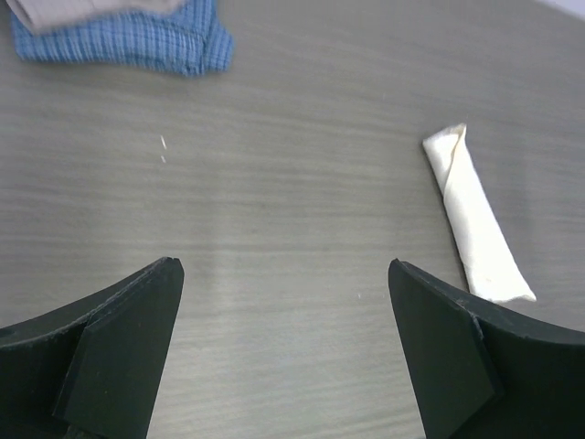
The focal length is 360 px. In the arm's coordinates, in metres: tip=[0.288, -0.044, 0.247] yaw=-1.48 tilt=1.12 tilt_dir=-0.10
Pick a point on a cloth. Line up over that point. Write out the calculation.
Cloth: pixel (494, 278)
Going straight down, the gripper lands at: (203, 284)
Gap right in the picture: about 0.371 m
Gap up in the picture: about 0.008 m
Picture right, in the arm's axes = (cos(yaw), sin(yaw)) = (cos(-1.48), sin(-1.48)) = (0.091, -0.996)
Picture up, in the arm's axes = (-sin(yaw), cos(yaw)) = (0.996, 0.091)
Move = gap right * picture right + gap up * picture up = 0.371 * (0.091, -0.996) + 0.008 * (0.996, 0.091) = (0.042, -0.369) m
Target = tip + move = (0.288, -0.044) + (0.042, -0.369) = (0.330, -0.413) m
Length of the move = sqrt(0.042^2 + (-0.369)^2) = 0.371 m
Lined up to begin with (within 0.02 m)? 0.371 >= 0.02, so no
